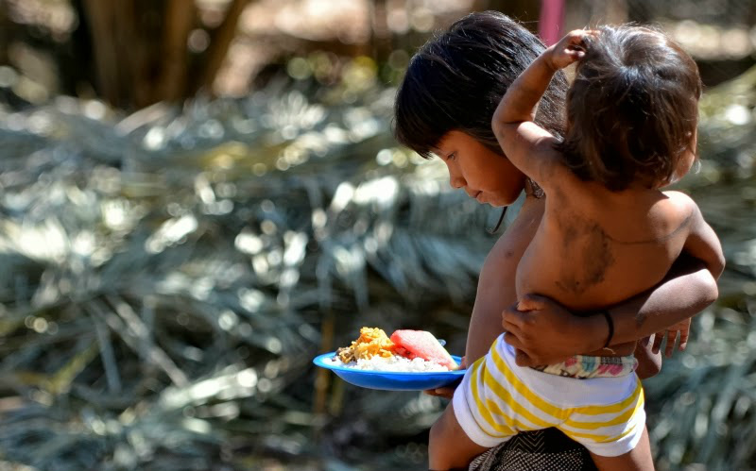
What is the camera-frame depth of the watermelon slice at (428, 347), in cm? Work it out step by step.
Opposite edges: (390, 338), (453, 358)
True size parallel to the image plane ≈ 7.8 cm
Size in the image = √((453 − 390)² + (358 − 338)²) = 66 px
Focal length ≈ 2910 px
Distance = focal length × true size / size in the image = 2910 × 7.8 / 66 = 343.9 cm
